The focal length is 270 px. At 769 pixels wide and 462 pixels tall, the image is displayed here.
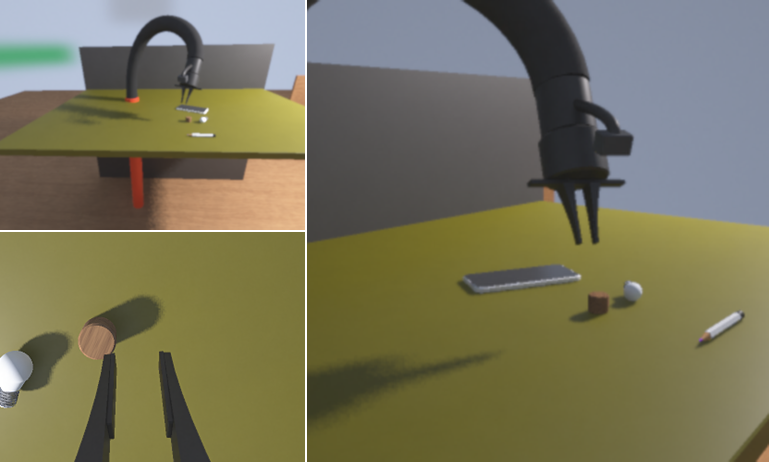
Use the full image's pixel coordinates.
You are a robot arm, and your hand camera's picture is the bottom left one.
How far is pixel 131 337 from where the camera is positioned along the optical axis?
20.1 cm

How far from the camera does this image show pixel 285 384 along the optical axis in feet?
0.75

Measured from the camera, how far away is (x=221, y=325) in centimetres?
20.7

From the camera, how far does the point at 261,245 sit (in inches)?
7.54

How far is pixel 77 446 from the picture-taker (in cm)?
22.6

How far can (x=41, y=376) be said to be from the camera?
202mm

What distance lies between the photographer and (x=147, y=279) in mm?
189
